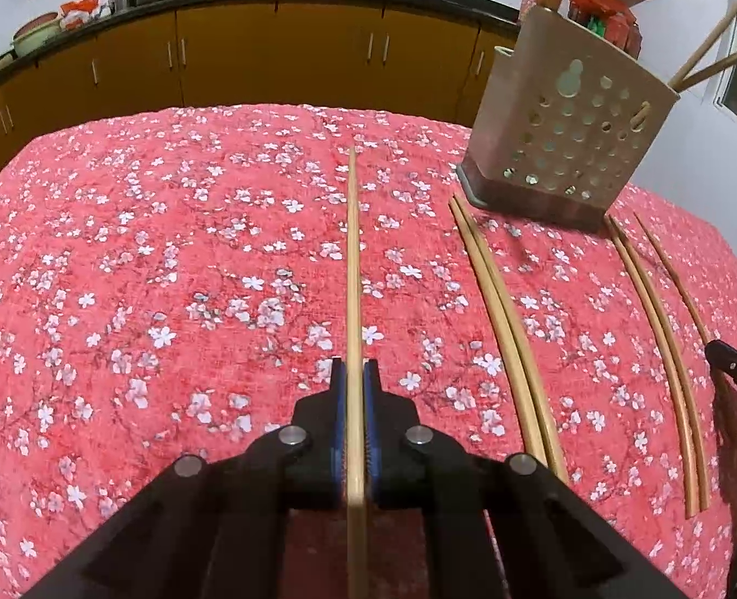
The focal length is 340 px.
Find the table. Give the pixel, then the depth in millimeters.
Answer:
[136, 259], 150 millimeters

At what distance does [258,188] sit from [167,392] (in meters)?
0.139

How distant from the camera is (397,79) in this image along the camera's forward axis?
3.626 ft

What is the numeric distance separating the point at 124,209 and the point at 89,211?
33 mm

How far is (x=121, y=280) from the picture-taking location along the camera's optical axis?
140 millimetres

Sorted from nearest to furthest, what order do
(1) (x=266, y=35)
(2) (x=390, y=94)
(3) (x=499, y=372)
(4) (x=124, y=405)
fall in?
(4) (x=124, y=405) < (3) (x=499, y=372) < (1) (x=266, y=35) < (2) (x=390, y=94)

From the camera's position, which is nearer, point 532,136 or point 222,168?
point 532,136

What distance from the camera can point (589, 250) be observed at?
218mm

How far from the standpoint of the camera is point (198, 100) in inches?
41.14

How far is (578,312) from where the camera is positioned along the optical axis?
0.572 ft

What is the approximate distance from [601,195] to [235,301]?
0.268m

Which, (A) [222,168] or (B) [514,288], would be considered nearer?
(B) [514,288]

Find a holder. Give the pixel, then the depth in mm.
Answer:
(567,113), 157 mm

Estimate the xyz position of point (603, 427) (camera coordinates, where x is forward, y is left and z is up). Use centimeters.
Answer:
(13.0, -12.0, -6.5)

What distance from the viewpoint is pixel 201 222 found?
174 mm

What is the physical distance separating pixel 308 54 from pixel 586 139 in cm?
119.3

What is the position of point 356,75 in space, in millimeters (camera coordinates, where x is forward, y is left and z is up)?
(1078, 37, 853)

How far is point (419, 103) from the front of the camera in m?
1.196

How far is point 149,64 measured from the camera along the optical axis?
85.3cm
